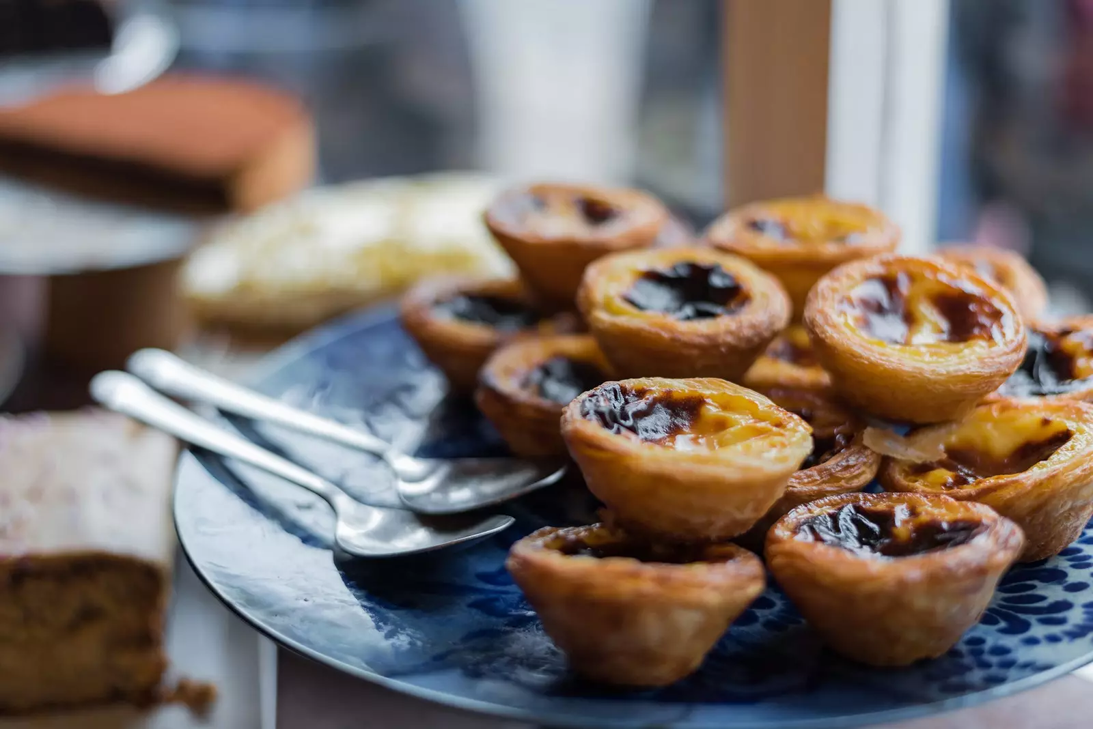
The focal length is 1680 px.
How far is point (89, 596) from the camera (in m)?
0.66
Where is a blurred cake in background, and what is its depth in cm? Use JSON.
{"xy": [340, 252], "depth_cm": 90.5}
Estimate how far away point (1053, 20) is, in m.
0.87
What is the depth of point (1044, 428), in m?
0.50
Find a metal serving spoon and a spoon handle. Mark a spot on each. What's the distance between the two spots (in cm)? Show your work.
Metal serving spoon: pixel (408, 470), depth ≈ 54.4 cm
Spoon handle: pixel (244, 399), depth ≈ 58.6 cm
Difference in the image plane ≈ 6.5 cm
Depth difference = 58.6 - 54.4 = 4.2 cm
Total distance = sqrt(difference in the image plane^2 + depth difference^2) = sqrt(6.5^2 + 4.2^2) = 7.7 cm
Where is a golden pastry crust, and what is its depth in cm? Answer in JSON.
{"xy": [632, 601], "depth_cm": 43.5}
